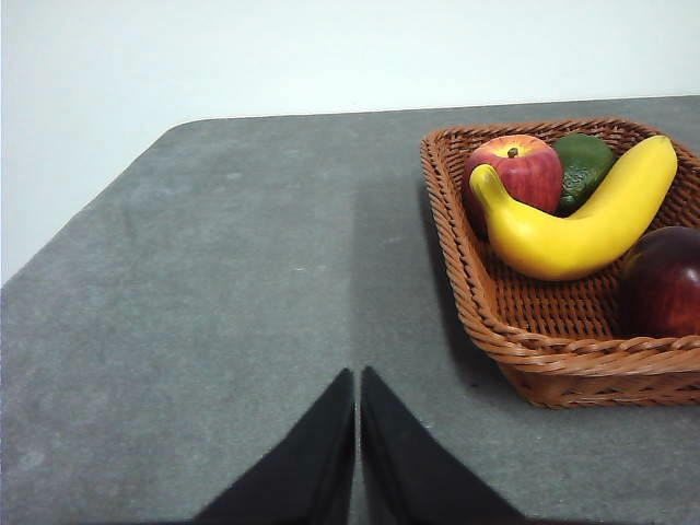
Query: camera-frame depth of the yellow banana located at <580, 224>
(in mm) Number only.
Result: 303
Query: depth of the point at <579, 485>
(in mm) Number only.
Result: 221
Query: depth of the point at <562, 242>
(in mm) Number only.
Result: 292
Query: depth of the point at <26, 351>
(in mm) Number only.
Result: 313
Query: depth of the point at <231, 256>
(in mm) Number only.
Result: 396
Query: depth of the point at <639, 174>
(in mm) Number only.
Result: 336
